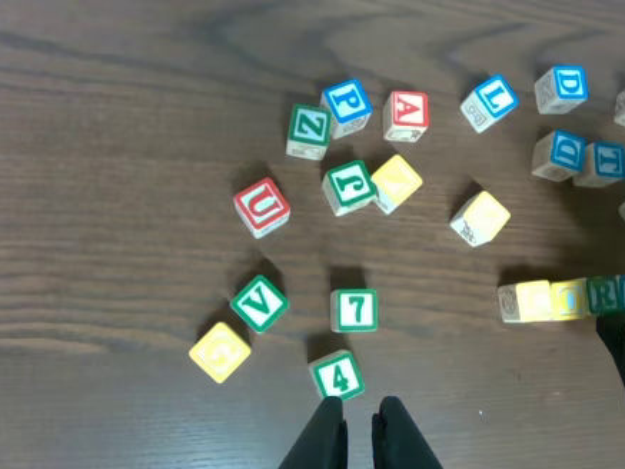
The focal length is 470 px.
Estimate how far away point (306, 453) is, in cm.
6.8
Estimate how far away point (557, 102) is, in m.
0.401
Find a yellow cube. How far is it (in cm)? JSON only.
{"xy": [220, 351], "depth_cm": 31.2}
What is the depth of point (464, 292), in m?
0.385
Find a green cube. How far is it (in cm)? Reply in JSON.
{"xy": [259, 305], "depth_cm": 32.1}
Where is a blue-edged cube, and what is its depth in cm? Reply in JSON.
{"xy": [491, 100], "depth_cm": 38.1}
